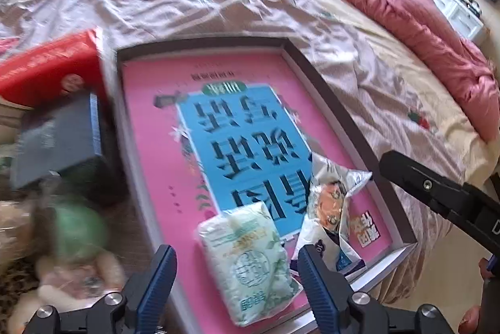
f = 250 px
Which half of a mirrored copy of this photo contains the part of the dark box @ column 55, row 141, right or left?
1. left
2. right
2
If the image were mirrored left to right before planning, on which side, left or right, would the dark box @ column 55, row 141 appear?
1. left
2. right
2
